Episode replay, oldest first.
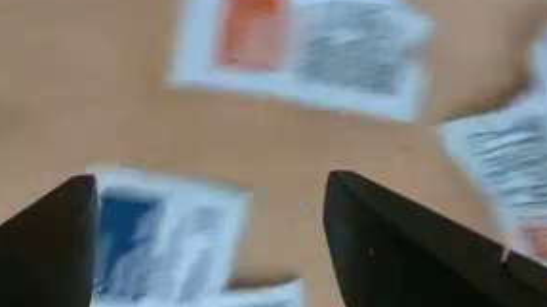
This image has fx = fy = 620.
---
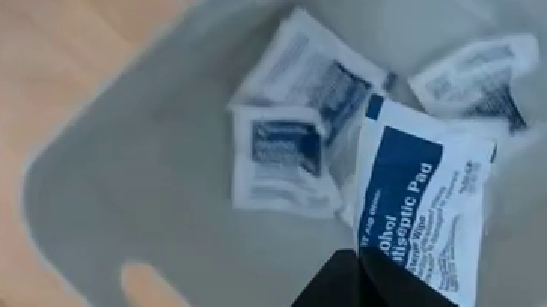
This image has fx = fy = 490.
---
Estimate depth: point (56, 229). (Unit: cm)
14
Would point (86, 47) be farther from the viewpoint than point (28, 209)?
yes
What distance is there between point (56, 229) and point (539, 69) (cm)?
17
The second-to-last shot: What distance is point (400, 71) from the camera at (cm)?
16
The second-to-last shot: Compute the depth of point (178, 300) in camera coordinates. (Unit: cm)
19
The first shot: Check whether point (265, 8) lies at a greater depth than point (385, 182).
no
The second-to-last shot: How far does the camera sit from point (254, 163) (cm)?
17
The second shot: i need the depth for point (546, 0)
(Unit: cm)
17
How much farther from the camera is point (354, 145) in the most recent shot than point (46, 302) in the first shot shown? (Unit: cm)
12
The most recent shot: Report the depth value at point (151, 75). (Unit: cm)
19
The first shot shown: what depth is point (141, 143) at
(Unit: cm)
17
